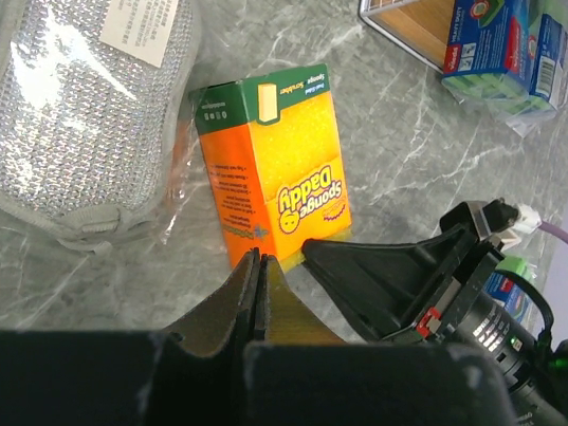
Q1. Estimate the distance between the camera and the silvery-grey pack at pixel x=79, y=95. Use inches. Leave out the unit.
A1. 7.5

Q2. Straight-line distance, the spot at x=179, y=273 to the silvery-grey pack at pixel x=79, y=95? Use inches. Leave out the unit.
A2. 5.7

Q3. Estimate the camera's range to the spot at x=242, y=279. Use inches. Leave out the unit.
A3. 4.5

Q4. What's the range from the camera to the spot at x=271, y=156? Use inches. Leave out the unit.
A4. 9.9

Q5. Which is nearest the camera out of the spot at x=230, y=39 and the spot at x=559, y=411?
A5. spot at x=559, y=411

Q6. From the camera's viewpoint, is the spot at x=411, y=153 closer in than the spot at x=324, y=241?
A6. No

Q7. From this vantage point, how far off is the spot at x=179, y=273? Use inches. Leave out the unit.
A7. 11.6

